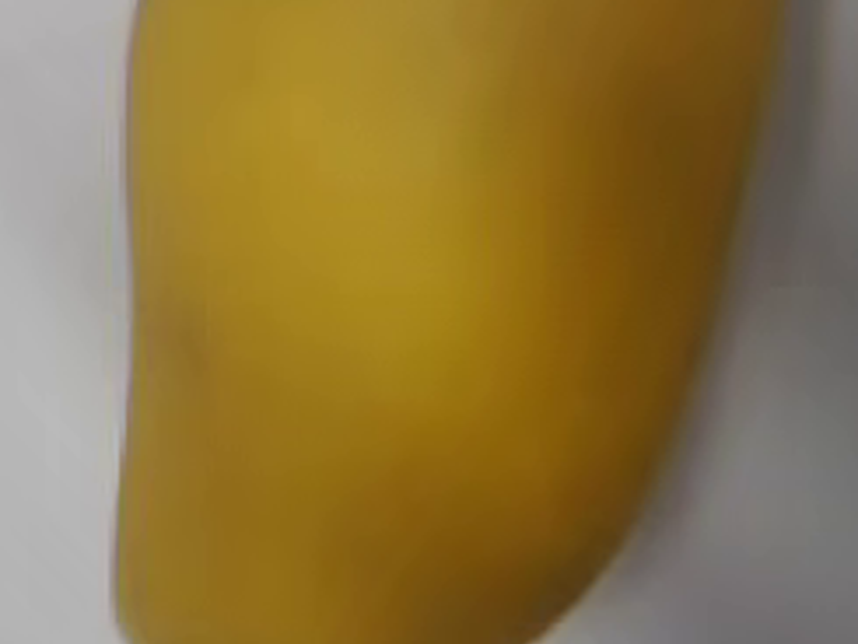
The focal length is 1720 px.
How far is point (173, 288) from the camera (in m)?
0.171
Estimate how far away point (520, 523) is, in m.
0.171
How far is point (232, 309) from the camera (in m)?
0.166
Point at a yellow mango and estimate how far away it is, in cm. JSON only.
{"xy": [457, 33], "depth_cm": 15.2}
